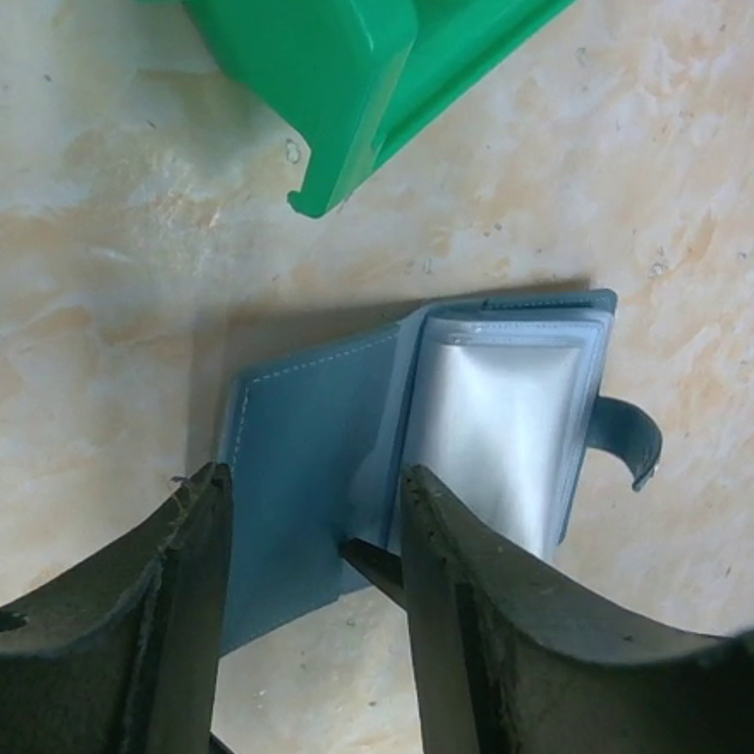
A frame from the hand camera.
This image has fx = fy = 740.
> What is the distance that the fingertips are from the card holder located at (303, 430) in centimeters?
6.6 cm.
